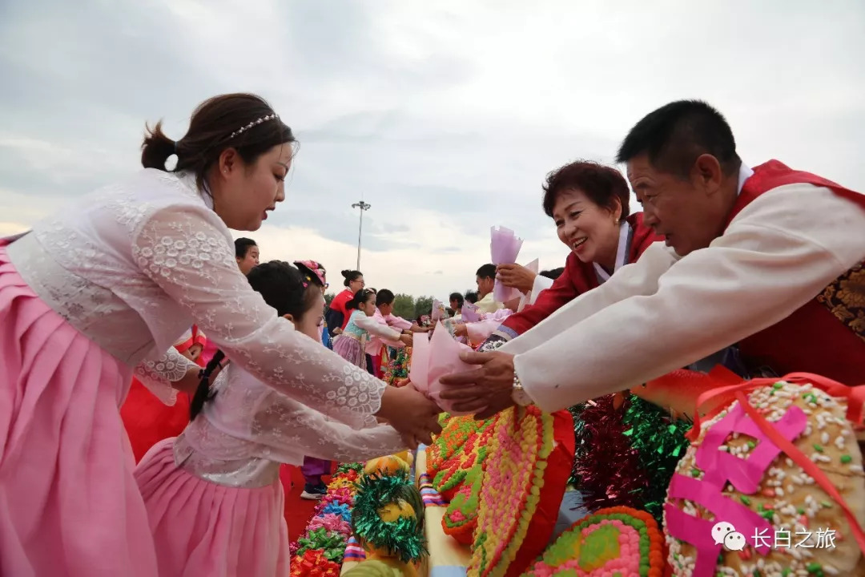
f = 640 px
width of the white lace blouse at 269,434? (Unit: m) Approx. 0.32 m
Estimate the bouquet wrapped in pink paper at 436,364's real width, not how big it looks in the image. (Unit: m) Approx. 0.15 m
